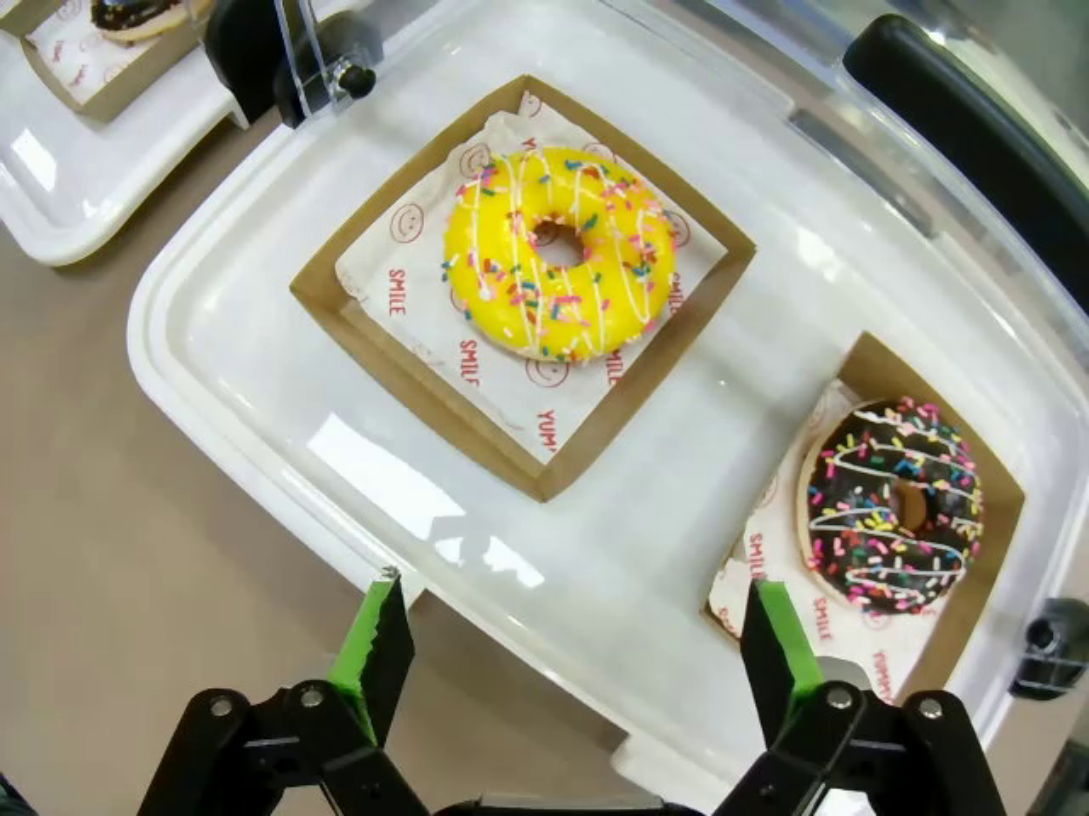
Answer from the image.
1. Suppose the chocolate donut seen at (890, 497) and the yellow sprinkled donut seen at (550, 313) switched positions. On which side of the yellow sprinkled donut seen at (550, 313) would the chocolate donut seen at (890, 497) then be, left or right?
left
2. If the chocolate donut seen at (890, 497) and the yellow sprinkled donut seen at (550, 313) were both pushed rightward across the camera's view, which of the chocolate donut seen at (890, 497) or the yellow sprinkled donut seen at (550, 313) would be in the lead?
the chocolate donut
